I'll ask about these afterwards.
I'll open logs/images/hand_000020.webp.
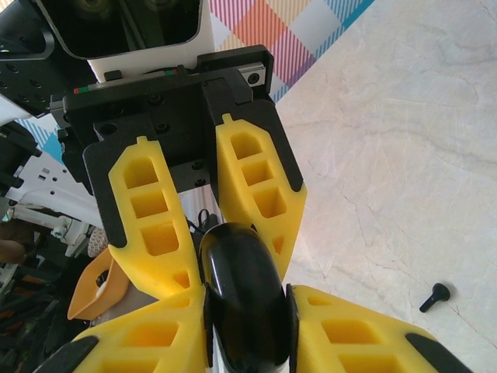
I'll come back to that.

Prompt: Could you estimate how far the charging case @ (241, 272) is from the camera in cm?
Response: 8.2

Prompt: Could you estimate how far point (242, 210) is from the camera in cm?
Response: 10.9

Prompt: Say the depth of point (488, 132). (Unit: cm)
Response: 32.3

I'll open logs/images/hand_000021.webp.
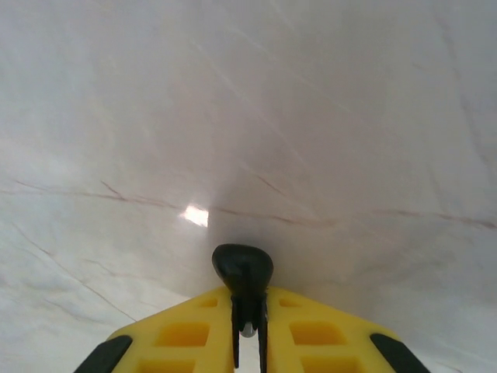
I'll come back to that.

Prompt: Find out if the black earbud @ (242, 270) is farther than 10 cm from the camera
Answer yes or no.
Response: no

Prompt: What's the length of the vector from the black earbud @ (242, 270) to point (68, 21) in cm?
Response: 7.6

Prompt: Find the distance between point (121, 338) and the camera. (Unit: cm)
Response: 6.2

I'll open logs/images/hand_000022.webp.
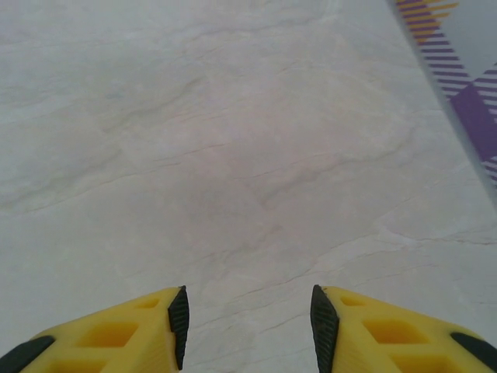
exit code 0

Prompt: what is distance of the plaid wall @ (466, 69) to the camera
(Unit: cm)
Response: 35.6

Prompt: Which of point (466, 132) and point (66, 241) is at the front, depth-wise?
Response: point (66, 241)

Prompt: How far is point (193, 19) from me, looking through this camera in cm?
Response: 30.2

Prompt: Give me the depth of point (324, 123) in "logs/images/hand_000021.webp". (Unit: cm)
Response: 7.1

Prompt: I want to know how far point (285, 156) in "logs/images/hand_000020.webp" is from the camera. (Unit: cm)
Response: 11.4

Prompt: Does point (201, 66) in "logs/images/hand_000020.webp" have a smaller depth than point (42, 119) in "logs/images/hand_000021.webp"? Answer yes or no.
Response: no

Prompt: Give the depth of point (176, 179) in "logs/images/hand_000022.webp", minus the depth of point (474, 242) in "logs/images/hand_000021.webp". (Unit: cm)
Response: 16.4

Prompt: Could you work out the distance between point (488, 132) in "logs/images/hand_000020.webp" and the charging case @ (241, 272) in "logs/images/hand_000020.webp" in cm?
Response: 36.5

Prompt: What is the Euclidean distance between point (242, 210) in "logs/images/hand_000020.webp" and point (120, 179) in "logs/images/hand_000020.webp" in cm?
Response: 4.3

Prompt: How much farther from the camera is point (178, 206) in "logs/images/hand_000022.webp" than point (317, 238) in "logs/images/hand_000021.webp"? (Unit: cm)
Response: 14.8

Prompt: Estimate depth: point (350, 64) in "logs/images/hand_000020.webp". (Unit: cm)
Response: 55.6

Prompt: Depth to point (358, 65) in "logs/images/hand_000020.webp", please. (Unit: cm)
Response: 53.7

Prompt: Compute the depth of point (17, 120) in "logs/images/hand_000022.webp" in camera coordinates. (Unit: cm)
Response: 23.5

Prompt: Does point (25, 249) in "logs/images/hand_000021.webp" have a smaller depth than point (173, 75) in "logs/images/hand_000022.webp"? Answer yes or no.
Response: yes

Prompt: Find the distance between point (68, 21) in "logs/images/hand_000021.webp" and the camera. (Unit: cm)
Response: 7.5

